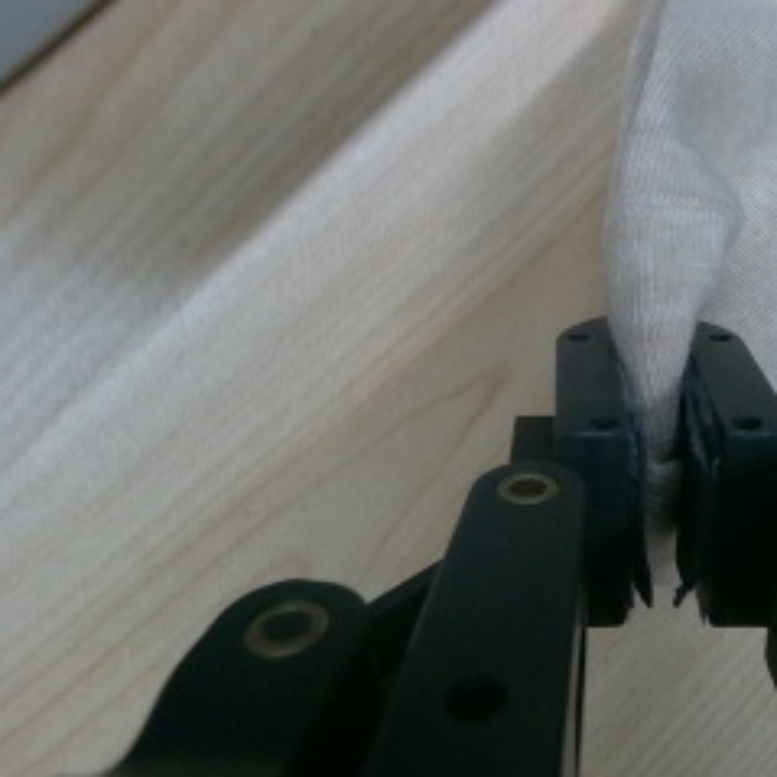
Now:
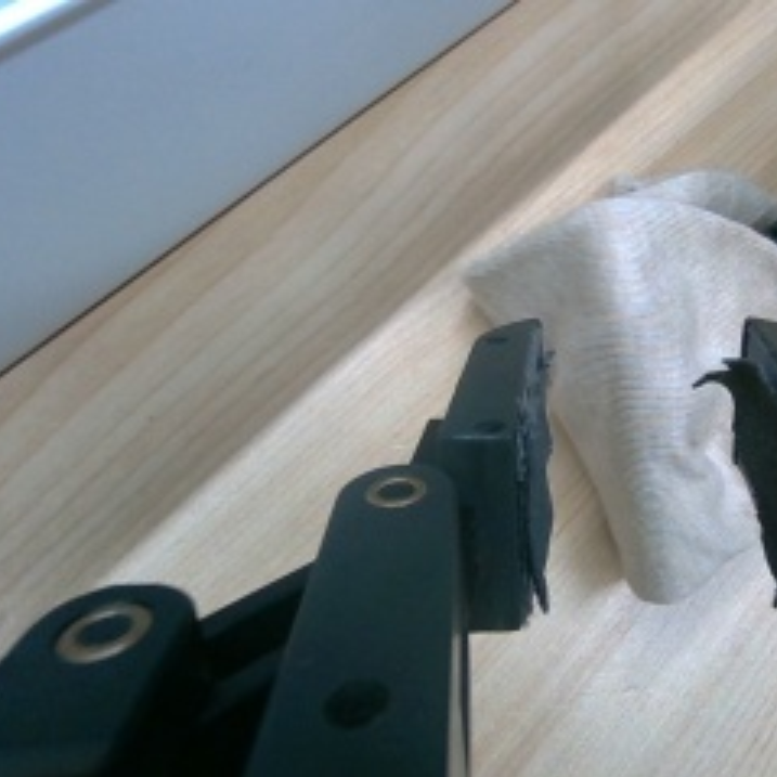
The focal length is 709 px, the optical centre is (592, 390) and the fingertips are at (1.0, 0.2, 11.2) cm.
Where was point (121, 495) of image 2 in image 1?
[289, 120]
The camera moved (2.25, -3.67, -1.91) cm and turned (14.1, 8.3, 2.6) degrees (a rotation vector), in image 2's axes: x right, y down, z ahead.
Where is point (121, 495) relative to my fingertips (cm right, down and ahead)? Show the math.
In image 1: (289, 120)
Lens distortion: small
Corrected for the turn = (289, 120) rotated by (-14.1, -8.3, -2.6) degrees = (173, 310)
Disparity in y = 310 - 495 = -185 px
Pixels from centre = 310 - 390 = -80 px
Depth = (focal length · move down - pixels from centre · move ahead) / disparity = (709 · (-3.67) - (-80) · (-1.91)) / (-185) = (-2602.03 - 152.8) / (-185) = -2754.83 / (-185) = 14.9 cm
Right of the camera = (x - centre x) · depth / focal length = (121 - 592) · 14.9 / 709 = -9.9 cm
Down from the camera = (y - centre y) · depth / focal length = (495 - 390) · 14.9 / 709 = 2.2 cm
From the fingertips = (right, down, depth) - fingertips = (-9.9, 2.2, 14.9) - (1.0, 0.2, 11.2) = (-10.9, 2.0, 3.7) cm
Between the fingers? no
